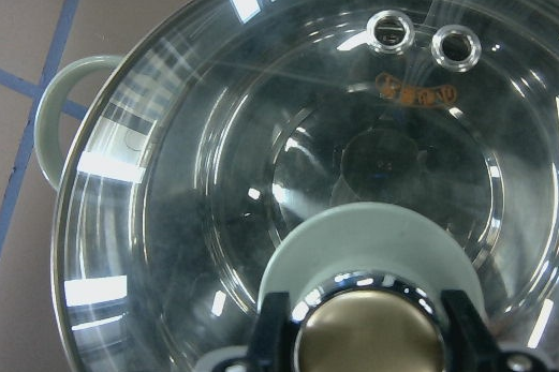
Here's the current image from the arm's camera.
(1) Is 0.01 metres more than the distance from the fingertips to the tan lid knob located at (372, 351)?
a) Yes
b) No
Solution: b
